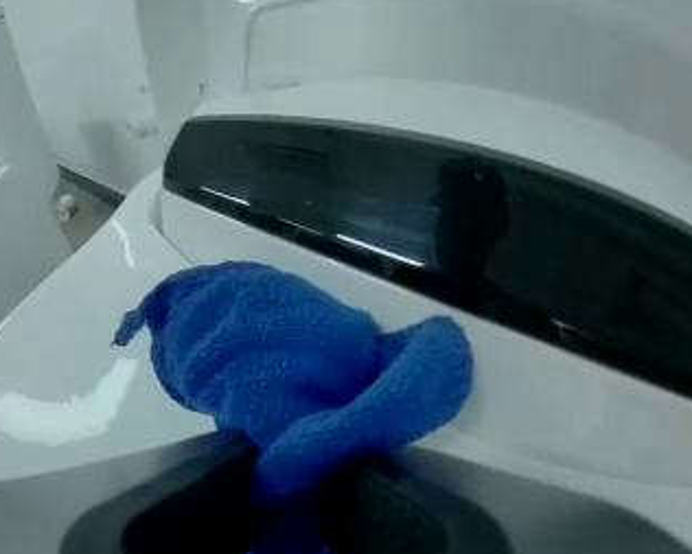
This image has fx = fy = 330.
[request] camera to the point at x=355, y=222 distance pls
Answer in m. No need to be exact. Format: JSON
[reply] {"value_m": 0.11}
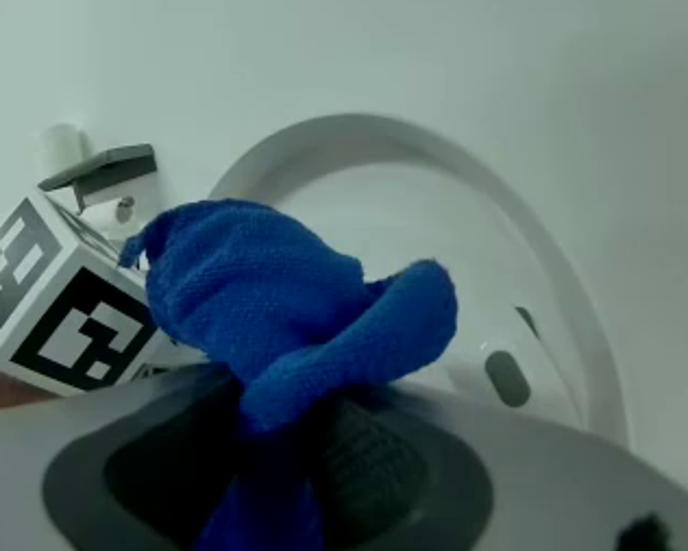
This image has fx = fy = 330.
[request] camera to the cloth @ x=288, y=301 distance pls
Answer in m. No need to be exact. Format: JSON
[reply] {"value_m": 0.10}
